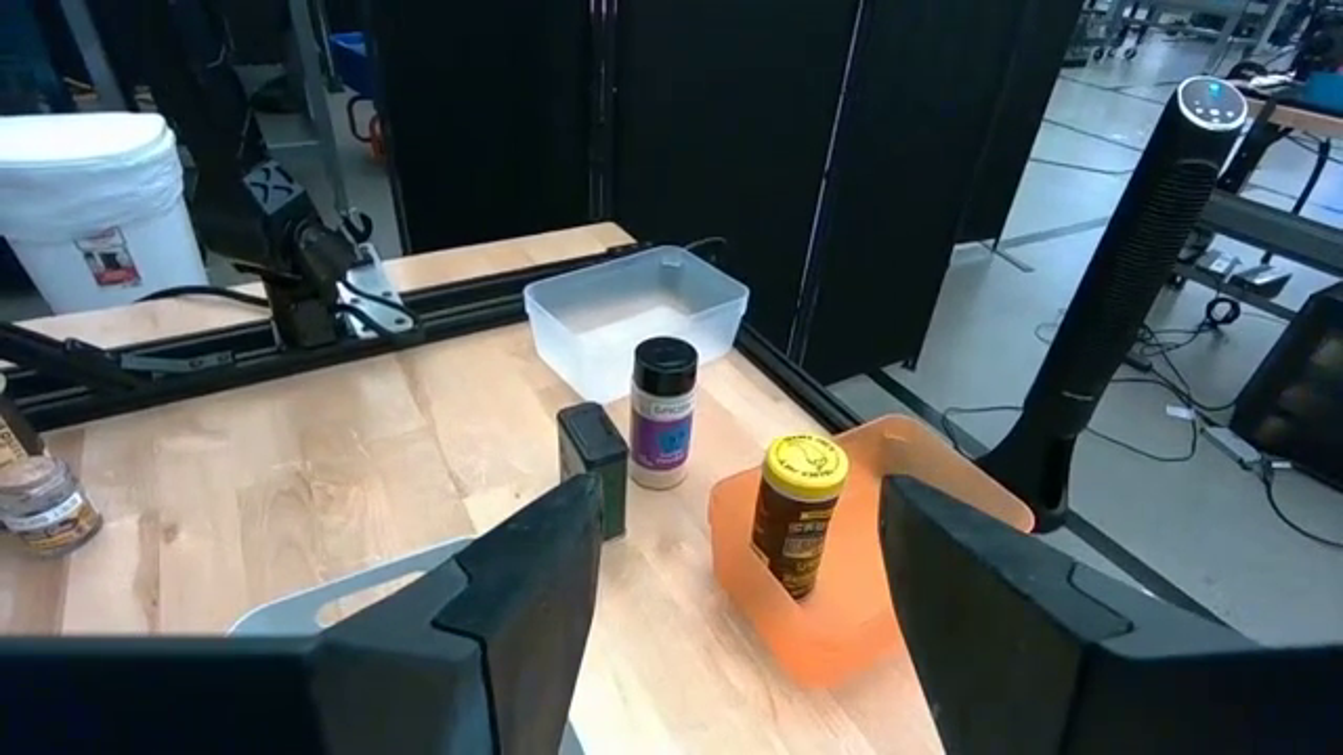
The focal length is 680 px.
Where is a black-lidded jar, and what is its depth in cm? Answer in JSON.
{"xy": [664, 355], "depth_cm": 47.0}
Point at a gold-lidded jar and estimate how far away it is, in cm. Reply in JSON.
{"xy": [804, 472], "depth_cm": 38.7}
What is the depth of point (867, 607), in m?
0.446
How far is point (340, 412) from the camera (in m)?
0.561
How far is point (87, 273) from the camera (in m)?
1.704
